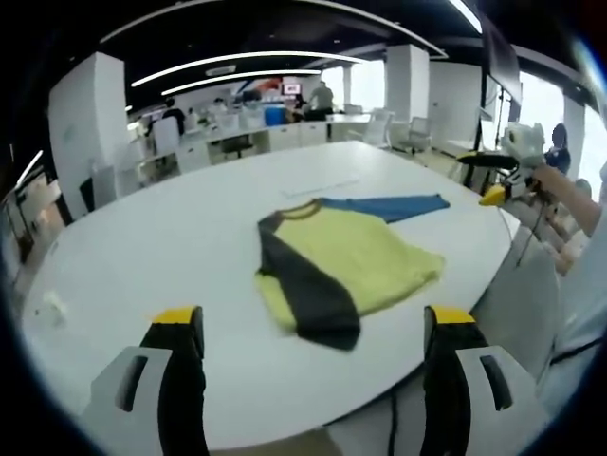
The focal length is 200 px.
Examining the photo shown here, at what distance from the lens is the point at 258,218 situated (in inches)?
21.55

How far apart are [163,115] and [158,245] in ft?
13.961

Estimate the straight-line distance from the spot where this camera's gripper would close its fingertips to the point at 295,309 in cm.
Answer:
19.6

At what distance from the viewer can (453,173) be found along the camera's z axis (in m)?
1.995

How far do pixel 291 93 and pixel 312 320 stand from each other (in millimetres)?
5467

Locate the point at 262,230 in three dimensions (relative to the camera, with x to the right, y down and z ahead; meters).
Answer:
(-0.123, 0.017, 0.489)

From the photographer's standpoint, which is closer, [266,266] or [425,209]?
[266,266]

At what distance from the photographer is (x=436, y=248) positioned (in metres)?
0.418

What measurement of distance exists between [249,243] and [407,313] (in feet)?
1.194

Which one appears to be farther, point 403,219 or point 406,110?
point 406,110

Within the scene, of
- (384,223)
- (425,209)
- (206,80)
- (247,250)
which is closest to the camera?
(247,250)

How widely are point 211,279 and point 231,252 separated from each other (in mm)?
87

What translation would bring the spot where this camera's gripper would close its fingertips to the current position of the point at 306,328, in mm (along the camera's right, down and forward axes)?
(-5, 104, 147)

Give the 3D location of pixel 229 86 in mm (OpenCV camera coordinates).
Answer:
(-2719, -4474, 5094)

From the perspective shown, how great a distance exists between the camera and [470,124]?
3.069 m

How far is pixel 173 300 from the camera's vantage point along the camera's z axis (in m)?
0.309

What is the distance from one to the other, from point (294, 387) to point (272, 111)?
2669 millimetres

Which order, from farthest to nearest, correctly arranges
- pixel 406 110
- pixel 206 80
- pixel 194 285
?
1. pixel 206 80
2. pixel 406 110
3. pixel 194 285

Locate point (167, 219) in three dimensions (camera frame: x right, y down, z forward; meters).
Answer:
(-0.491, -0.013, 0.557)

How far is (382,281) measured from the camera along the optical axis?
13.56 inches

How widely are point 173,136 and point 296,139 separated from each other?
1563mm

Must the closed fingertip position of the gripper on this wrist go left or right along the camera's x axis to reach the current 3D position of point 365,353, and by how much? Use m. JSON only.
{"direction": "right", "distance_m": 0.080}

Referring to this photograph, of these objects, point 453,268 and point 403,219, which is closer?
point 453,268

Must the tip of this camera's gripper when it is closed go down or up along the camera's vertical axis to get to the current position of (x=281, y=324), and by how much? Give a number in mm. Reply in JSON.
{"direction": "down", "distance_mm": 104}

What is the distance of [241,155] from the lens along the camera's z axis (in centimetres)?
313.0

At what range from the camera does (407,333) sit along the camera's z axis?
25.8cm

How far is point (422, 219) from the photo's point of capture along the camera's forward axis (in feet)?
1.698
